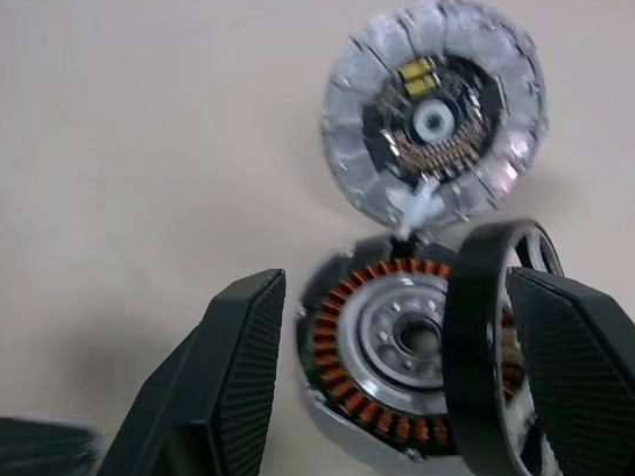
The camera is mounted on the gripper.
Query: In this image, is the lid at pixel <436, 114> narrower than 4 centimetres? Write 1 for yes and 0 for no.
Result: 0
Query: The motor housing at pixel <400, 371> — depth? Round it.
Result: 0.16 metres or so.
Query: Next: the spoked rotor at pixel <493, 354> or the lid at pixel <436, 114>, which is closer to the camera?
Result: Going with the spoked rotor.
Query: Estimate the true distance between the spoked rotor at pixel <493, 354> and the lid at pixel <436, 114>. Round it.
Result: ~0.11 metres
